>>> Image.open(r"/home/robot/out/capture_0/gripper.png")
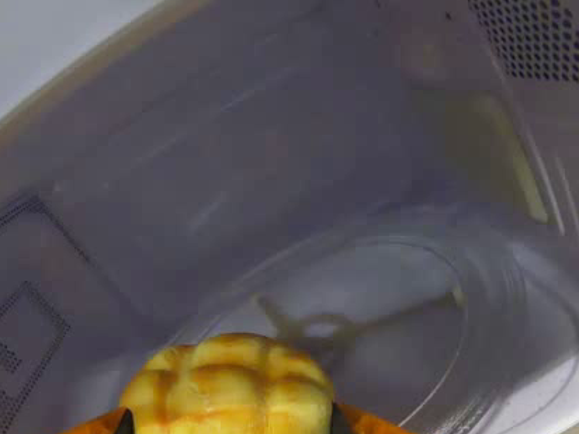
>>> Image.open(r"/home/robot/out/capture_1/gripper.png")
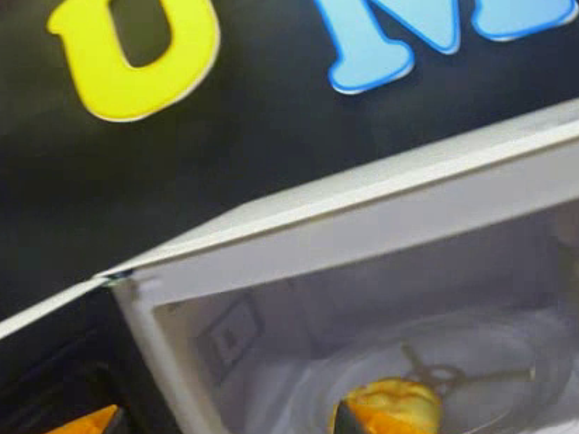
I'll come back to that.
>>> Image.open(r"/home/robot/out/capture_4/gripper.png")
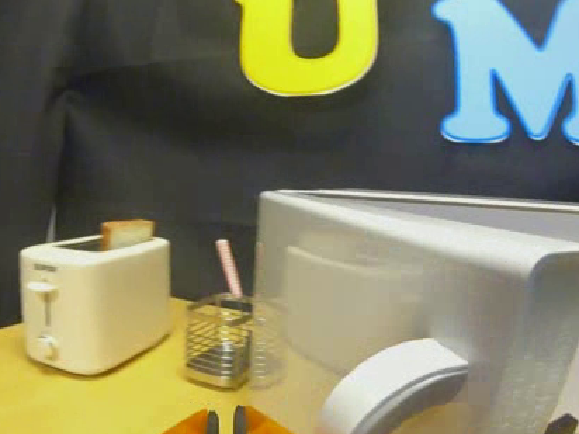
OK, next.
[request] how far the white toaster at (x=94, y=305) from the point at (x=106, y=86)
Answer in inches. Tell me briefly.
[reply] About 27.4 inches apart.
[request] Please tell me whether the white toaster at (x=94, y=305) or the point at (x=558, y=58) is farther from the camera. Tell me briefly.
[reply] It's the point at (x=558, y=58).
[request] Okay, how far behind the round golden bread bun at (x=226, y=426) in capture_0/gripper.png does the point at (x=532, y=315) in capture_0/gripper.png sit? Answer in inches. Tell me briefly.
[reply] Just about 3.0 inches.
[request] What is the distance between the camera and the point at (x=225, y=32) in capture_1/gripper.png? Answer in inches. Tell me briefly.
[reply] Maybe 22.9 inches.
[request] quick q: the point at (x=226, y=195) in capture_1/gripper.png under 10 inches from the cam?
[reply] No
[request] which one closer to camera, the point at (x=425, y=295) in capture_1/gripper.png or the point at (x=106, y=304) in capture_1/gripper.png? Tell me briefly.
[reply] The nearer one is the point at (x=106, y=304) in capture_1/gripper.png.
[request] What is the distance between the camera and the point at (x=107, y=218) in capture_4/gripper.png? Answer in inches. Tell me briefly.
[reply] The point at (x=107, y=218) in capture_4/gripper.png sits about 37.8 inches away.
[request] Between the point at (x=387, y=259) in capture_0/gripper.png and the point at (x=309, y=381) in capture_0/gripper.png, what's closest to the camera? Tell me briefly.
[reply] The point at (x=309, y=381) in capture_0/gripper.png is closer.
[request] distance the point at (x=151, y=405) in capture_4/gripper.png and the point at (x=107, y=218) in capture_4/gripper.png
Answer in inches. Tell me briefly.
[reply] It comes to 24.9 inches.
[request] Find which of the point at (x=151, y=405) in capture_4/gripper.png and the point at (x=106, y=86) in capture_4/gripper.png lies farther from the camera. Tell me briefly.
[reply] The point at (x=106, y=86) in capture_4/gripper.png lies farther out.
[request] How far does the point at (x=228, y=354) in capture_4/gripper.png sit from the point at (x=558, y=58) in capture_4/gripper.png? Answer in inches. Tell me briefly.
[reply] approx 28.0 inches
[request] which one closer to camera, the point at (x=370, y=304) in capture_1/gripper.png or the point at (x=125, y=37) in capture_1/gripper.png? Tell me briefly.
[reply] Pretty sure it's the point at (x=370, y=304) in capture_1/gripper.png.
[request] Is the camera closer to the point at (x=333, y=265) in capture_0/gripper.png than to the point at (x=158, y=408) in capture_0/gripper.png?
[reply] No
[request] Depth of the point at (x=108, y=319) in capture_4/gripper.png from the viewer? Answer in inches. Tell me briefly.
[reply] About 19.5 inches from the camera.
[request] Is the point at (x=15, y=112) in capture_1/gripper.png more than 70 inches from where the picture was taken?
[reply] No
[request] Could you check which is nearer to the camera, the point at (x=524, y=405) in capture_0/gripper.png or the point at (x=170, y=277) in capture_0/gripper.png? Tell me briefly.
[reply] Should be the point at (x=524, y=405) in capture_0/gripper.png.
